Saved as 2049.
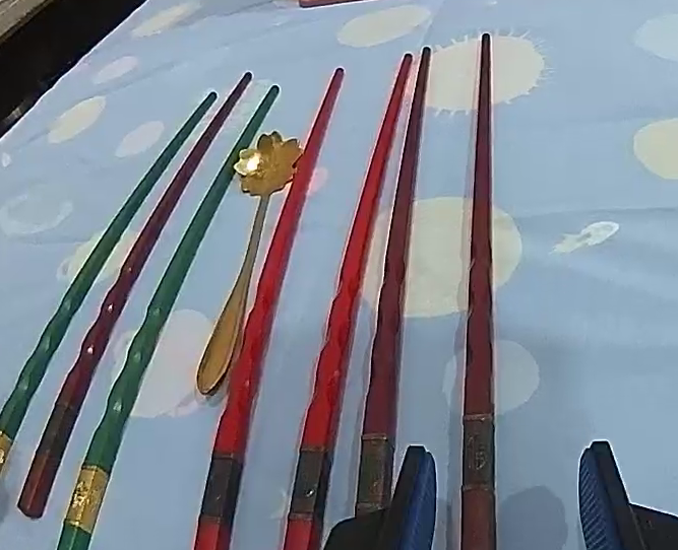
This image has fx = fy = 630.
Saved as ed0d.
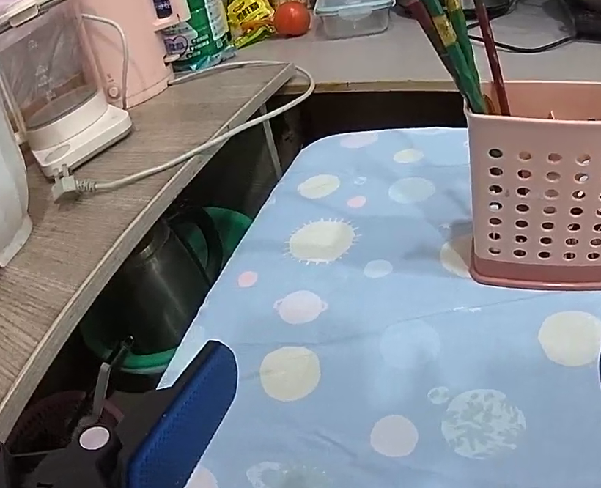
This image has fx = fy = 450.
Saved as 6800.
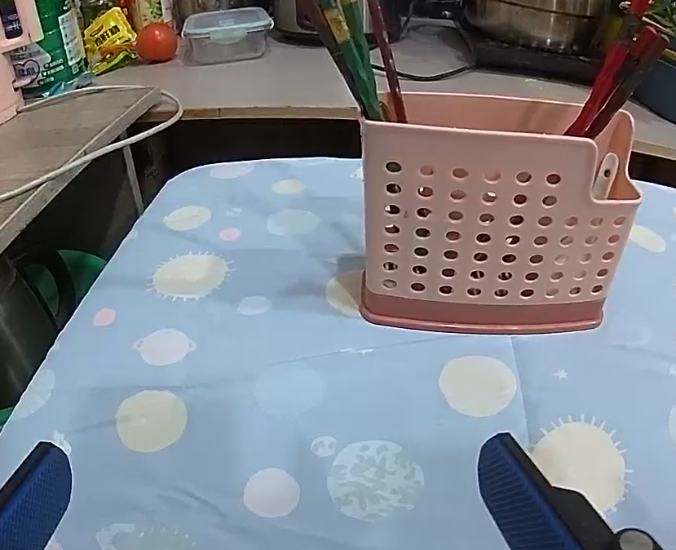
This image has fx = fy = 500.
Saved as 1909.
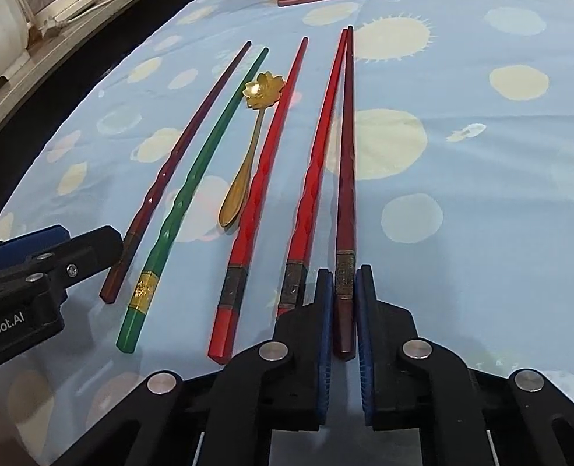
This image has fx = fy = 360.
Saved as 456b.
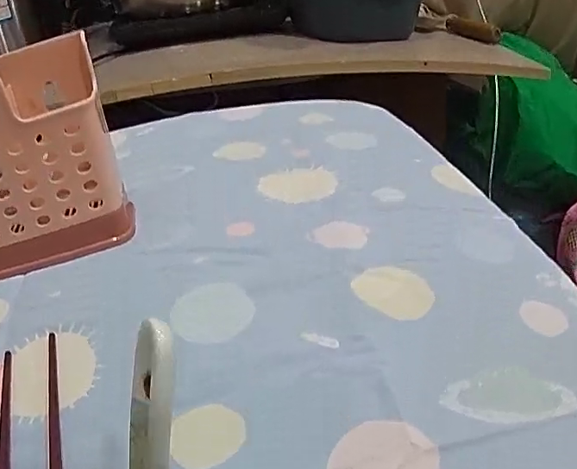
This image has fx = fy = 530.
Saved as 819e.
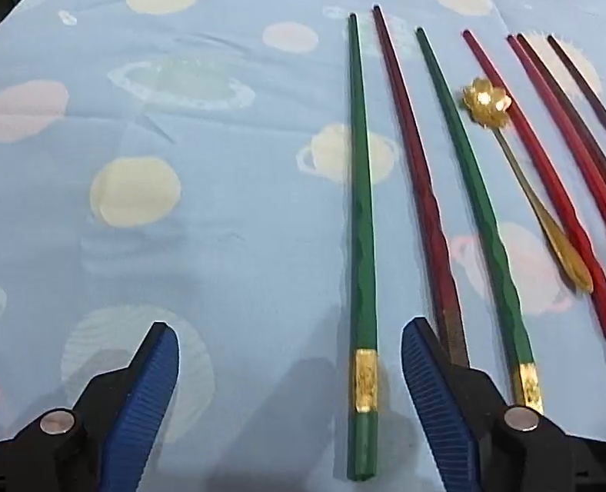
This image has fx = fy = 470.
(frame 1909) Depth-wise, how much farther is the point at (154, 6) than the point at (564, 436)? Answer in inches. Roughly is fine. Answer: 22 inches
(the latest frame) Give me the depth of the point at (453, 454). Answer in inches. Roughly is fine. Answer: 3 inches
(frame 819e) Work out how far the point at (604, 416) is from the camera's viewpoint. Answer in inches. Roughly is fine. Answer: 5 inches
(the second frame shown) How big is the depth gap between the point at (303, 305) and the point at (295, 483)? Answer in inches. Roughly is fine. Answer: 4 inches
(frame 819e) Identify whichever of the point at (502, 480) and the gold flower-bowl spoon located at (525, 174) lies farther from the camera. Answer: the gold flower-bowl spoon located at (525, 174)
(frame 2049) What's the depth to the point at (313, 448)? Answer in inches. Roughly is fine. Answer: 6 inches
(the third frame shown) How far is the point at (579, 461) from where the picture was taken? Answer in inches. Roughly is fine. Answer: 10 inches
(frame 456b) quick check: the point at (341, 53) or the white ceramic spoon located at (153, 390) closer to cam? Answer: the white ceramic spoon located at (153, 390)
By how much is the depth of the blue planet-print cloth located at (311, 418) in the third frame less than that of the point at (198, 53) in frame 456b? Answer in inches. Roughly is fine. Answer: 18 inches
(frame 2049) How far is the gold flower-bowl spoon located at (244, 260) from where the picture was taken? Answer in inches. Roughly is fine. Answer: 9 inches
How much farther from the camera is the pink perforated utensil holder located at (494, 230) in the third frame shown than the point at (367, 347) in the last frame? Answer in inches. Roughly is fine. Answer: 6 inches
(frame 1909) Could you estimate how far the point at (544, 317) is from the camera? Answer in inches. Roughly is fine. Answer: 4 inches
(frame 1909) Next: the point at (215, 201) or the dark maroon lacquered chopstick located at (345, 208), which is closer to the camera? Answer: the dark maroon lacquered chopstick located at (345, 208)
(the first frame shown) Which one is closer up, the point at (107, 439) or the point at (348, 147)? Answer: the point at (107, 439)
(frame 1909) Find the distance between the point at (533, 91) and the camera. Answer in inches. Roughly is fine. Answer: 6 inches
